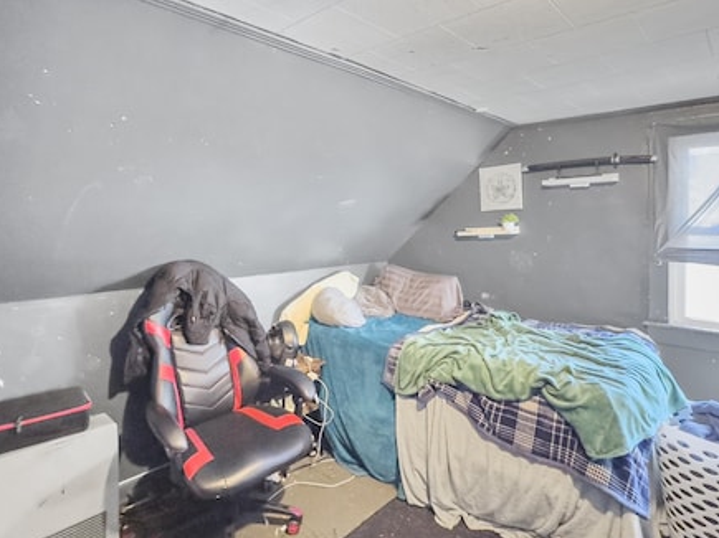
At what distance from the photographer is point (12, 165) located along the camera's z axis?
57.7 inches

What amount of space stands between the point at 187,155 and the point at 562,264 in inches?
104

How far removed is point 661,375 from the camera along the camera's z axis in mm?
2063

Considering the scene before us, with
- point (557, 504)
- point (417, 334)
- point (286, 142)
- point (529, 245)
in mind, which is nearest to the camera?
point (557, 504)

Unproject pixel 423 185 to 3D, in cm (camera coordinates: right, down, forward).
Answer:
(52, -67, 326)

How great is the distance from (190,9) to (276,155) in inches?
34.1

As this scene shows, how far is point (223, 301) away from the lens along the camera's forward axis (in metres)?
2.18

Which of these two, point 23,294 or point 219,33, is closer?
point 219,33

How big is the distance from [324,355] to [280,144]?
1395 mm

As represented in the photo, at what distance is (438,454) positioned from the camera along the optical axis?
2140mm

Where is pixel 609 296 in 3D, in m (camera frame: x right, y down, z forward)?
(1.75, 0.19, 2.87)

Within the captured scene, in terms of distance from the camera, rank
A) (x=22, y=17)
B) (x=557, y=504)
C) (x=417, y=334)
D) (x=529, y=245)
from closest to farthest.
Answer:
(x=22, y=17)
(x=557, y=504)
(x=417, y=334)
(x=529, y=245)

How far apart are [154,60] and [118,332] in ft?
4.73

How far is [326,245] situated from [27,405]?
1983 millimetres

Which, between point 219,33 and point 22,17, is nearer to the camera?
point 22,17

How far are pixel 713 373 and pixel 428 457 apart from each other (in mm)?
1866

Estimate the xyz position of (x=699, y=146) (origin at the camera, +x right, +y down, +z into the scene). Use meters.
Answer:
(2.11, -0.76, 2.50)

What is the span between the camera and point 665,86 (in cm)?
219

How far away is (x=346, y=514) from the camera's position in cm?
215

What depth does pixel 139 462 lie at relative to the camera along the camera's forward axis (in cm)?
232

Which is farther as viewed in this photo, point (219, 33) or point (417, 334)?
point (417, 334)

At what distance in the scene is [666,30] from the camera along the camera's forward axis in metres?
1.53

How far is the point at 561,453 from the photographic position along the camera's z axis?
1.75m
